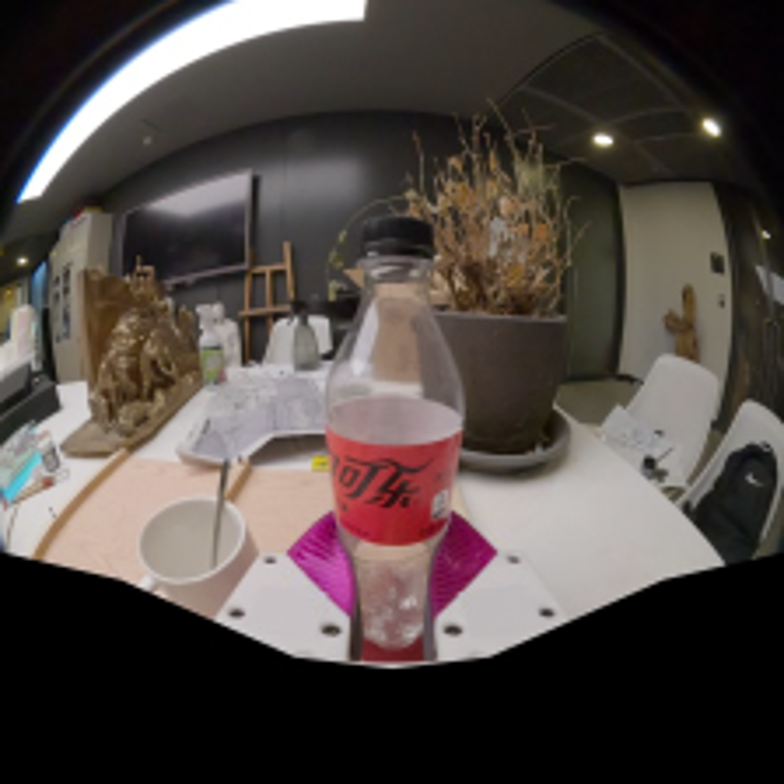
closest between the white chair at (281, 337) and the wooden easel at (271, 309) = The white chair
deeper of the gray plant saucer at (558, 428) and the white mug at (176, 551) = The gray plant saucer
